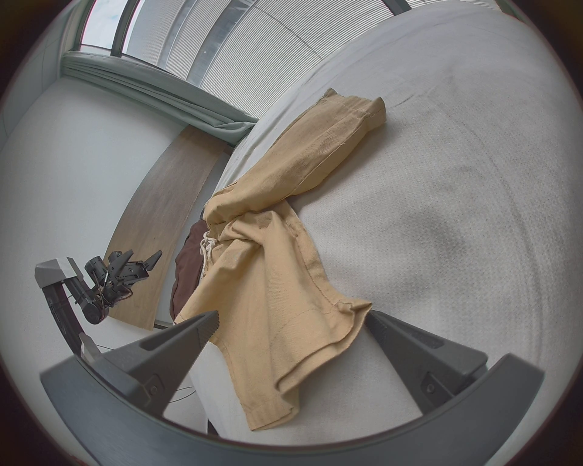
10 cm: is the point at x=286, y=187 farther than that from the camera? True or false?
True.
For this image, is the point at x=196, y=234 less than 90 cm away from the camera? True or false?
True.
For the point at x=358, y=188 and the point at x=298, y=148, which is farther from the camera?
The point at x=298, y=148.
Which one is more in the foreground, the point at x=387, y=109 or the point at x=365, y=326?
The point at x=365, y=326.
